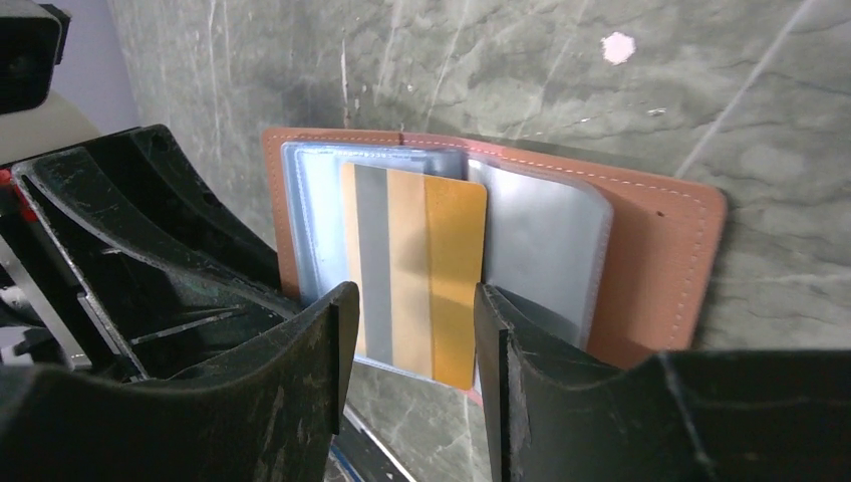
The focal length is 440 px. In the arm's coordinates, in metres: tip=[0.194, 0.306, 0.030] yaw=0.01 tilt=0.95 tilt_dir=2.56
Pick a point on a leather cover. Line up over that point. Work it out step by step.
Leather cover: at (668, 210)
Spot straight below the gripper: (434, 286)
Gap right in the image ≈ 0.066 m
Gap up in the image ≈ 0.043 m
Image right, in the arm's axes = (cos(yaw), sin(yaw)) = (cos(0.01), sin(0.01)) = (1.000, 0.010)
Image up, in the arm's axes = (-sin(yaw), cos(yaw)) = (-0.010, 1.000)
Move = gap right · image right + gap up · image up = 0.066 · (1.000, 0.010) + 0.043 · (-0.010, 1.000) = (0.066, 0.044) m
New position = tip + move = (0.194, 0.306) + (0.066, 0.044) = (0.260, 0.350) m
Distance to move = √(0.066² + 0.044²) = 0.079 m
Lined up before the move (within 0.02 m)? 0.079 ≥ 0.02, so no
